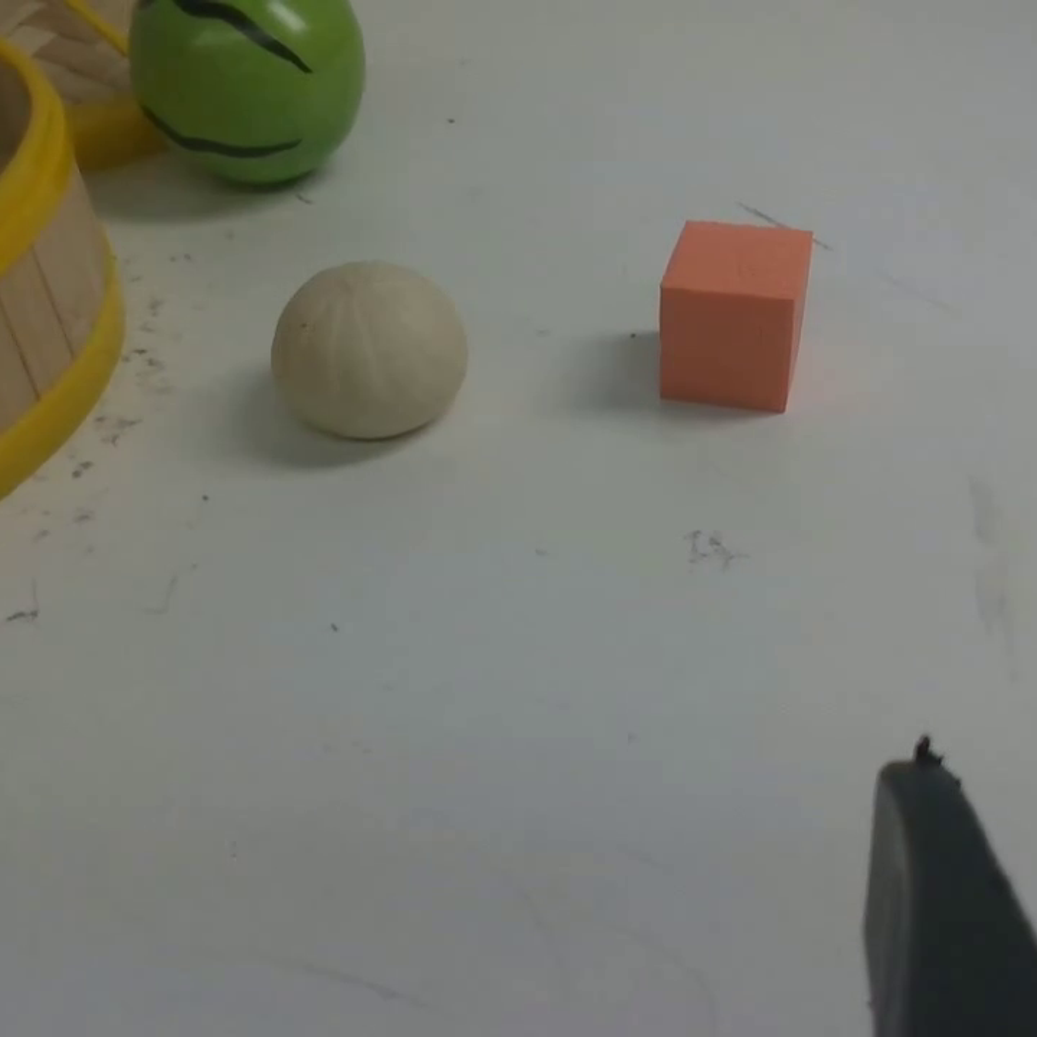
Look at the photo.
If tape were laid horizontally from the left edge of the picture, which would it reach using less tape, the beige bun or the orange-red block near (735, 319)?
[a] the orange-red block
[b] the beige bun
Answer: [b]
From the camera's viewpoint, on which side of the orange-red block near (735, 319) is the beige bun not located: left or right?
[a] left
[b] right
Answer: [b]
